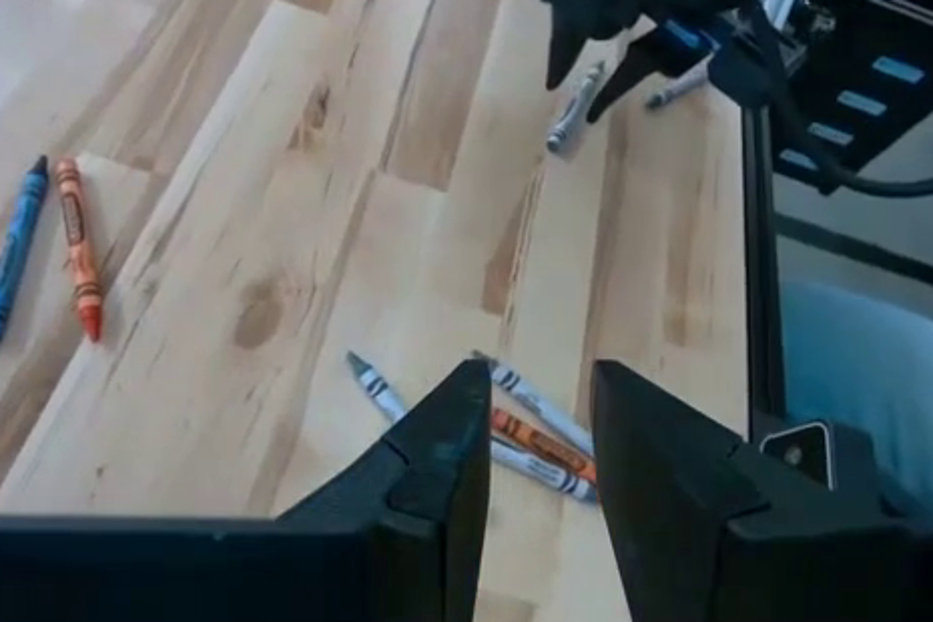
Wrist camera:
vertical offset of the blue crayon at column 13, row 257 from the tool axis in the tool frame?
down 1.2 inches
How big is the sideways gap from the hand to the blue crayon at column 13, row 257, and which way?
left 8.5 inches
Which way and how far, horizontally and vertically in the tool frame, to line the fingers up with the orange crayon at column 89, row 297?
left 7.1 inches, down 1.8 inches
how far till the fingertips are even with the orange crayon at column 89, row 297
about 6.3 inches
